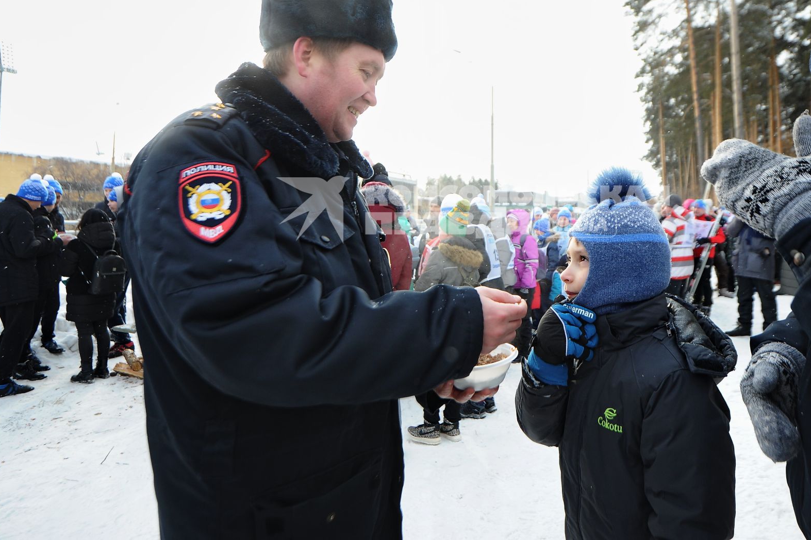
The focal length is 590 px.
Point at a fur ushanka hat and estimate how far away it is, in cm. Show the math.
Pixel: (326, 7)
Edges: (262, 0), (392, 17)
Size in pixels = sqrt((392 - 262)^2 + (17 - 0)^2) = 131 px
Actual size ≈ 20.3 cm
Distance = focal length * actual size / size in pixels = 590 * 20.3 / 131 = 91.4 cm
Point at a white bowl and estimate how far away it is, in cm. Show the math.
Pixel: (489, 371)
Edges: (456, 389), (515, 350)
Size in pixels = sqrt((515 - 456)^2 + (389 - 350)^2) = 71 px
Actual size ≈ 12.4 cm
Distance = focal length * actual size / size in pixels = 590 * 12.4 / 71 = 103.0 cm
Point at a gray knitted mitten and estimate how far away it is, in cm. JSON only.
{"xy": [778, 182], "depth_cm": 77.8}
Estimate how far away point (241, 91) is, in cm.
88.1
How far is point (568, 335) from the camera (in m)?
1.175
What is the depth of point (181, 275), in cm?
69.0
